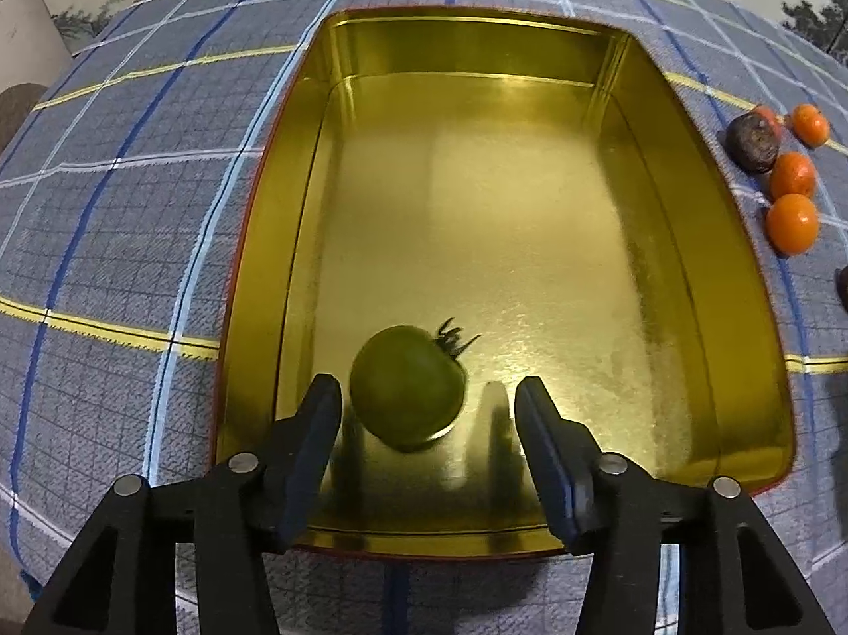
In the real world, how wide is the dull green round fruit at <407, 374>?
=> It measures about 3.4 centimetres.
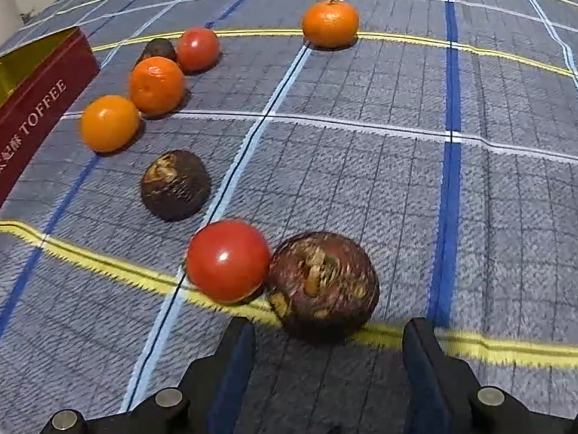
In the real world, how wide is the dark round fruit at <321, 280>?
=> It measures about 3.7 centimetres.
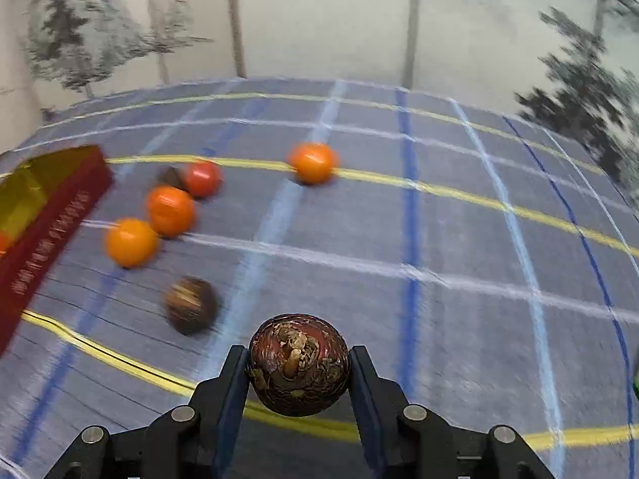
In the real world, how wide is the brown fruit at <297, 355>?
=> It measures about 3.6 centimetres.
